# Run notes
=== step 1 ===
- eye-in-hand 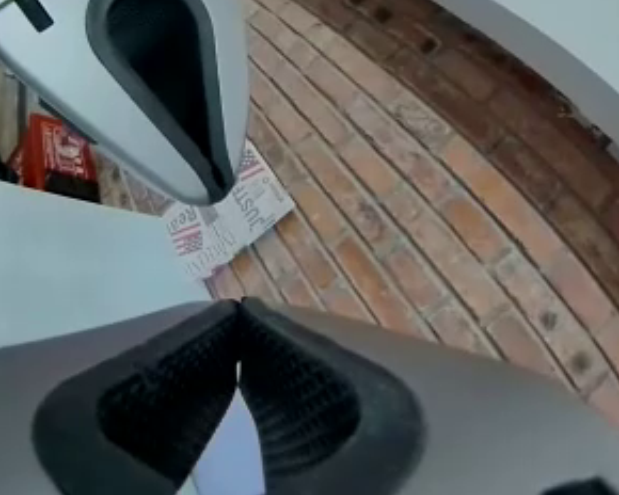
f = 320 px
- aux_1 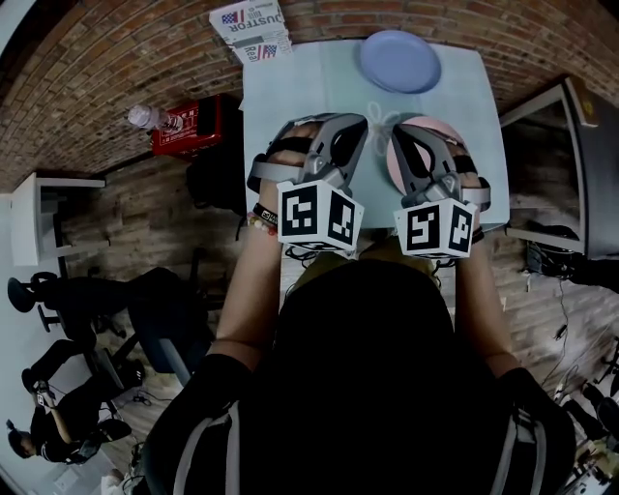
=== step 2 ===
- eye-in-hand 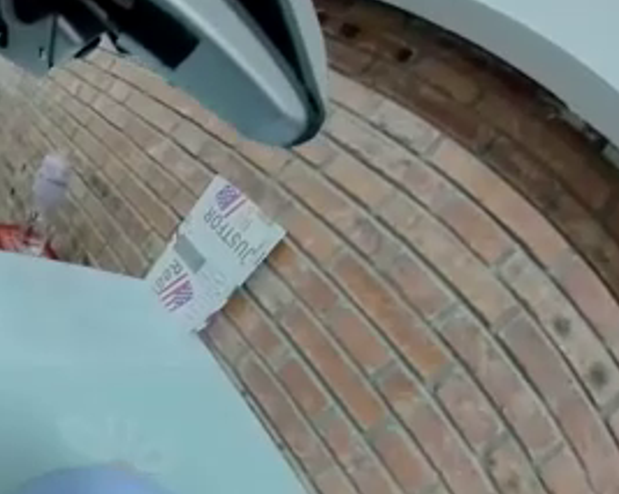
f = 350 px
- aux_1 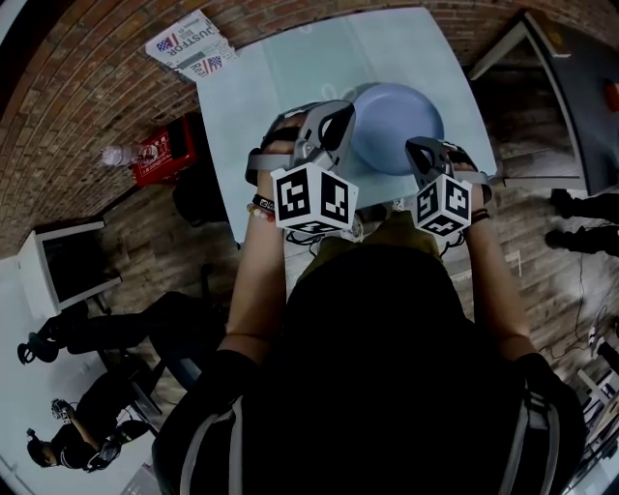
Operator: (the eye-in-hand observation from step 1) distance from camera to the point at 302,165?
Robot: 62 cm
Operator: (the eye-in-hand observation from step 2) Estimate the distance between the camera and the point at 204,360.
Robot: 61 cm
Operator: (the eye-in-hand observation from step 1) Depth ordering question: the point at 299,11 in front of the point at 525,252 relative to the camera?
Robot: no
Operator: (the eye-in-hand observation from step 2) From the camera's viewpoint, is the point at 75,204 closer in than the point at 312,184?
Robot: no
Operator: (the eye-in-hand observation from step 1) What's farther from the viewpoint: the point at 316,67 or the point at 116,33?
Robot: the point at 316,67
